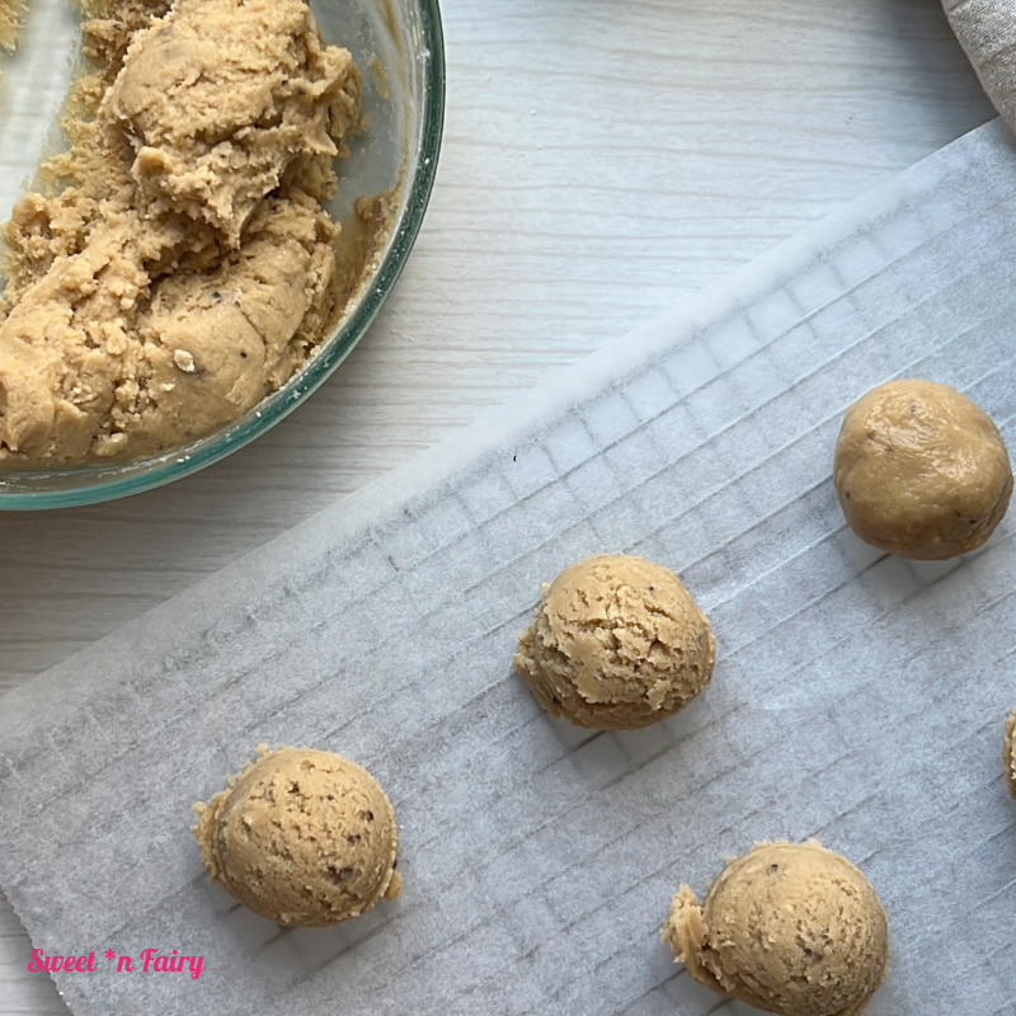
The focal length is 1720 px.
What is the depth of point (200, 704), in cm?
42.0
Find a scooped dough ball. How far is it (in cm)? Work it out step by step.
Pixel: (300, 837)
Opposite edges: (198, 814), (394, 860)
Size in pixels = √((394 − 198)² + (860 − 814)²) = 201 px
True size ≈ 4.7 cm
Depth = focal length × true size / size in pixels = 1720 × 4.7 / 201 = 40.2 cm
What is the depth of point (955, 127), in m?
0.438
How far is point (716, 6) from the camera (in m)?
0.435
